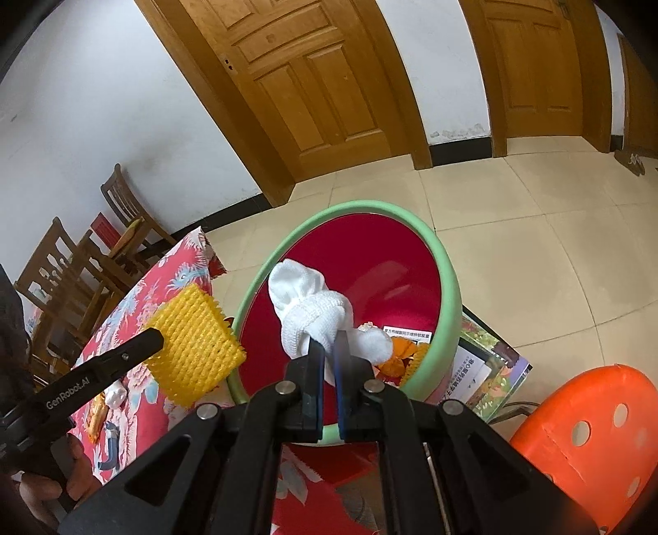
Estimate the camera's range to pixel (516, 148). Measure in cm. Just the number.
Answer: 98.1
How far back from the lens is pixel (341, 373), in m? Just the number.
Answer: 0.090
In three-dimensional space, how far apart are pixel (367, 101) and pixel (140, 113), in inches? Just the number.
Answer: 55.3
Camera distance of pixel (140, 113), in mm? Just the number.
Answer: 1023
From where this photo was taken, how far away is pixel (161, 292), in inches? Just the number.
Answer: 13.7
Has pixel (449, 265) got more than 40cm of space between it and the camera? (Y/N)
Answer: N.
